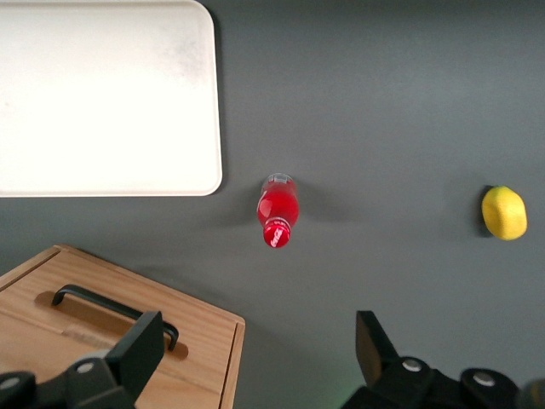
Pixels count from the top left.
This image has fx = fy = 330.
Hey, is the coke bottle at pixel x=278, y=211 within 12 cm of your fingertips right now? (yes/no) no
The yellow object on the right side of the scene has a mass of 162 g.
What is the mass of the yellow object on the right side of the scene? 162 g
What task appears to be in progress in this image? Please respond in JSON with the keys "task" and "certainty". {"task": "A robot gripper appears to be positioned above a tabletop, possibly to manipulate the objects on it; no object is visibly held.", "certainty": "low"}
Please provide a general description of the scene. The photograph shows a grey surface holding a large white tray, a small red bottle and a yellow object resembling a lemon. A light wooden box-like object with a dark handle stands at the lower left. Dark gripper parts are visible along the bottom edge.
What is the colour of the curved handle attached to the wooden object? The curved handle is black.
